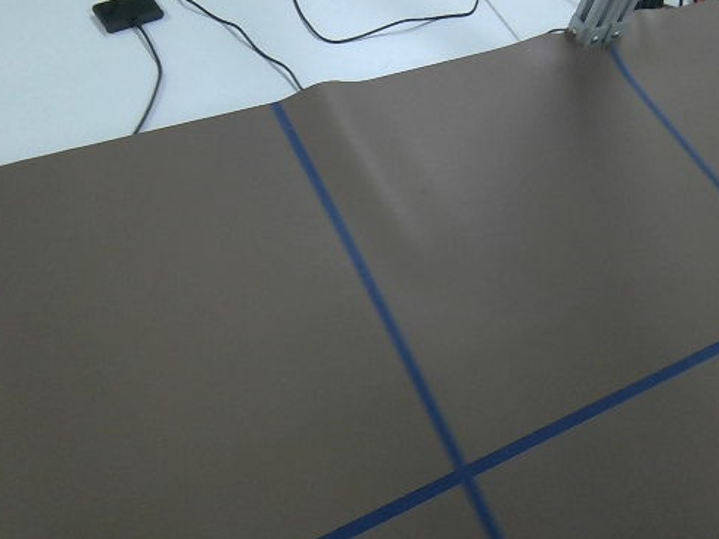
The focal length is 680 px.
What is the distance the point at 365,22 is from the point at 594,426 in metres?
0.63

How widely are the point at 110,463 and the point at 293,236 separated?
0.767ft

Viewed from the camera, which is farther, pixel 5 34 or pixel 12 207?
pixel 5 34

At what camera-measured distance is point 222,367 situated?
53.1cm

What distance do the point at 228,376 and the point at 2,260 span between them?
8.14 inches

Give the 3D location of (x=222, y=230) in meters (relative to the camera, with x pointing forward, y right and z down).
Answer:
(0.596, -0.118, -0.034)

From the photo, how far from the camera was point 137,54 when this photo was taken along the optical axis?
84.3 cm

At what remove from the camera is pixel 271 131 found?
2.171ft

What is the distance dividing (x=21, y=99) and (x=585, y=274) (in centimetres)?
64.2

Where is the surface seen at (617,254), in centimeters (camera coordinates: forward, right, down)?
(63.3, 24.6, -1.5)

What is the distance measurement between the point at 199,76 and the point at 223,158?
245mm

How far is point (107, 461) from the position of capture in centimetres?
48.5

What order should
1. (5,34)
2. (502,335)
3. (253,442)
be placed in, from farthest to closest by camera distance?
(5,34) → (502,335) → (253,442)

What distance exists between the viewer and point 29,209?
586 millimetres

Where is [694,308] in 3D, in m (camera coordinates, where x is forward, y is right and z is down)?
(0.611, 0.311, 0.036)

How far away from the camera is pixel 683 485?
520 mm

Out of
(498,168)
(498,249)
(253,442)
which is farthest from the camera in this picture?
(498,168)

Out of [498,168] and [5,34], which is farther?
[5,34]

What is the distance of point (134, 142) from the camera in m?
0.64

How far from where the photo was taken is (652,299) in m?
0.61

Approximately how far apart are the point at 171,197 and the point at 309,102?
0.17 metres

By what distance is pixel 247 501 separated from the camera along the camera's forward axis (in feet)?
1.57
